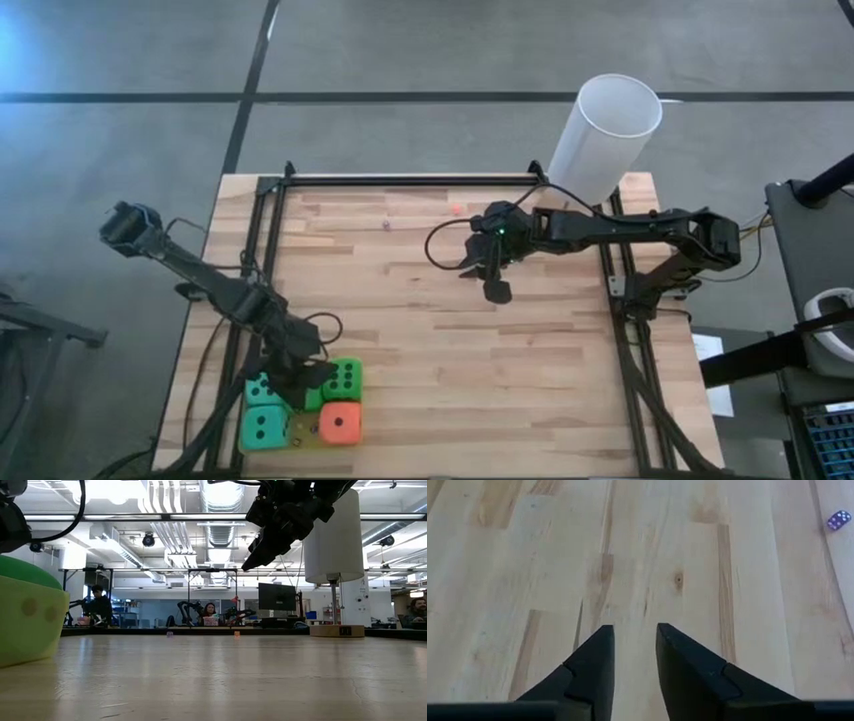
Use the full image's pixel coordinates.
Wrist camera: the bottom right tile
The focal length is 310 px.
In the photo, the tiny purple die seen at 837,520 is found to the right of the gripper.
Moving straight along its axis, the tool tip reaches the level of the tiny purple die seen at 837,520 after 20.0 cm.
